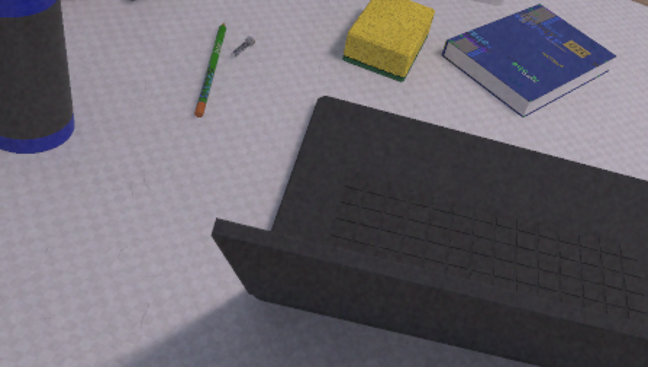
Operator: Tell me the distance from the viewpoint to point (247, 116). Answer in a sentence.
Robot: It's 26.4 inches away.
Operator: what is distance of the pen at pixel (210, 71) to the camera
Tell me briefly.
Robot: Roughly 27.4 inches from the viewpoint.
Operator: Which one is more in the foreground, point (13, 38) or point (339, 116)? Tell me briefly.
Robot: Going with point (13, 38).
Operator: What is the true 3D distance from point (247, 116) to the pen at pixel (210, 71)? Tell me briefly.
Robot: About 2.4 inches apart.
